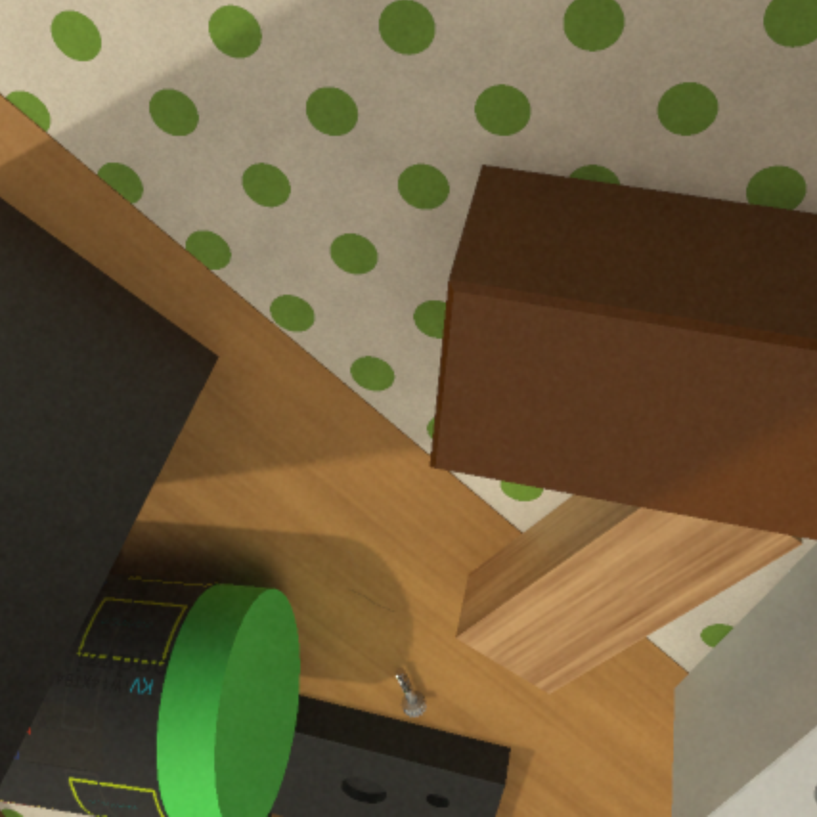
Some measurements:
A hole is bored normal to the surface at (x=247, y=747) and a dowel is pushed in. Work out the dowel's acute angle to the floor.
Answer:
0°
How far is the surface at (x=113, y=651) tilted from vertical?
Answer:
14°
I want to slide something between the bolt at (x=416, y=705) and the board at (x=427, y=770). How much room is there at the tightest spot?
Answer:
1.4 centimetres
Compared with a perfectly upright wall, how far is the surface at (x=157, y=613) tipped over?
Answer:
9°
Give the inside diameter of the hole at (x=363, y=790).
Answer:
1.5 centimetres
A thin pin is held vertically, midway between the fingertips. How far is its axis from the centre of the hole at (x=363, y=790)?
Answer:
22.8 centimetres
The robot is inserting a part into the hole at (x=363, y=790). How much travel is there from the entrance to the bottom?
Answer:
0.3 centimetres
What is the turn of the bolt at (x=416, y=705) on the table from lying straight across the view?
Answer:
74°
